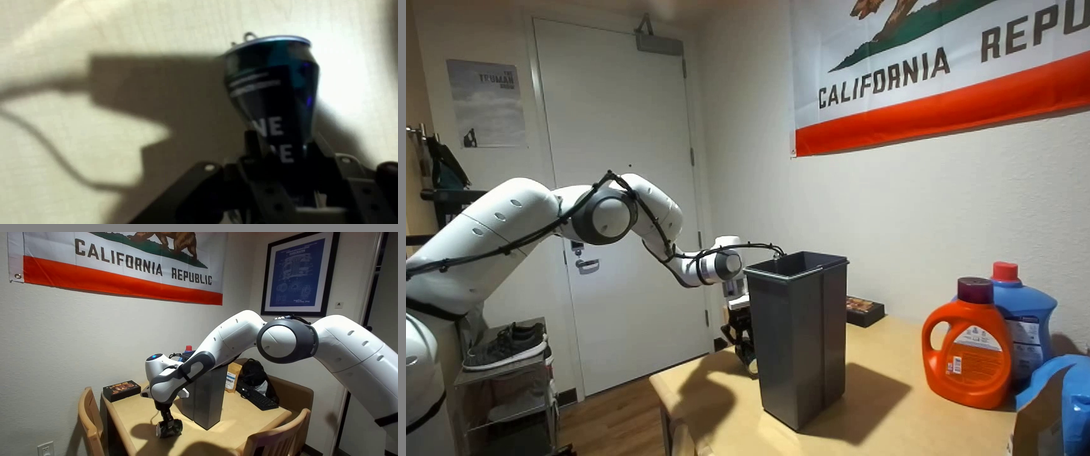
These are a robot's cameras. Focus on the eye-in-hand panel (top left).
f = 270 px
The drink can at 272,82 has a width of 4.4 centimeters.
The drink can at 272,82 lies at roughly 12.9 centimeters from the camera.
